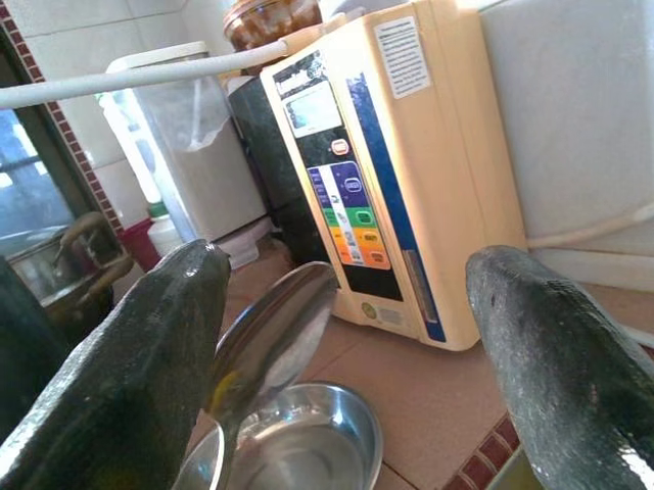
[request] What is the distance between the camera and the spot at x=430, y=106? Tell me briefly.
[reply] About 306 mm from the camera.
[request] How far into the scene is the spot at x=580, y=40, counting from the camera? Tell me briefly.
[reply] Roughly 324 mm from the viewpoint.
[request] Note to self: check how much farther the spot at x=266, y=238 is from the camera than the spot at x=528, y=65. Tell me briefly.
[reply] 121 mm, approximately.
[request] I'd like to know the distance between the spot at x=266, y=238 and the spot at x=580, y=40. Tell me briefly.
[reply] The distance is about 355 mm.
